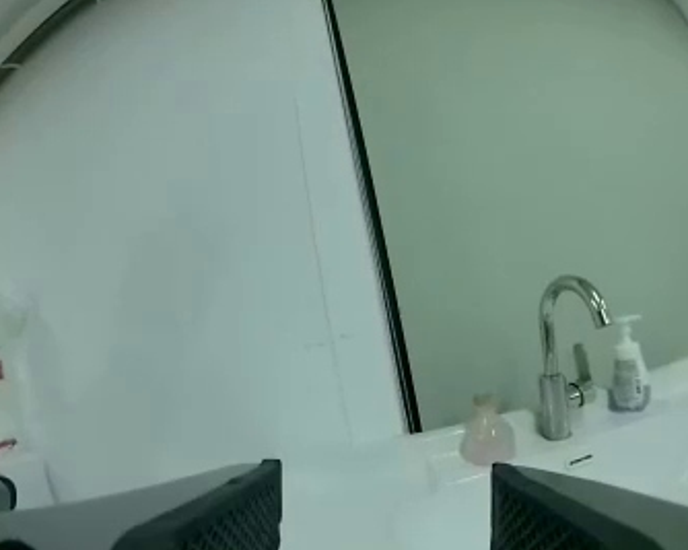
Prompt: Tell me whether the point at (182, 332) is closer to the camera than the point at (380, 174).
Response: yes

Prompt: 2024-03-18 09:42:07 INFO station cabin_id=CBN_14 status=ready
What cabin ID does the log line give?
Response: The cabin ID is CBN_14.

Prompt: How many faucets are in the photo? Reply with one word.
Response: One

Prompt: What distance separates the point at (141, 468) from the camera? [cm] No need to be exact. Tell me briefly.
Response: 59 centimetres, roughly.

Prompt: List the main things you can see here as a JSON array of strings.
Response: ["faucet", "pump bottle", "pinkish bottle", "white sink", "white panel", "gripper fingers"]

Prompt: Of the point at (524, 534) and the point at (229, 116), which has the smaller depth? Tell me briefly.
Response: Closer: the point at (524, 534)

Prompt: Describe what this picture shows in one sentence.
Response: A gripper's two dark-tipped fingers point toward a white sink area with a chrome faucet, a pump bottle and a small pinkish bottle, next to a large white panel with a dark edge.

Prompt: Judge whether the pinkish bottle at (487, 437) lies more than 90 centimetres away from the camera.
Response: no

